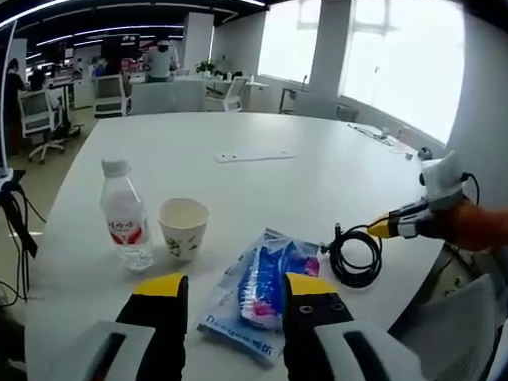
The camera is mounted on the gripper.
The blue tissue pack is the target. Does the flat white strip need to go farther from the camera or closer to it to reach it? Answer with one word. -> closer
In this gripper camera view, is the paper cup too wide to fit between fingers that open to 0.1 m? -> no
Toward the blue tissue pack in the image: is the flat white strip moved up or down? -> down
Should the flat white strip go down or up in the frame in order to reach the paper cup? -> down
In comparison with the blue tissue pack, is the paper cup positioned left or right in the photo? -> left
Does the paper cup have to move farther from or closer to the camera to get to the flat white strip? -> farther
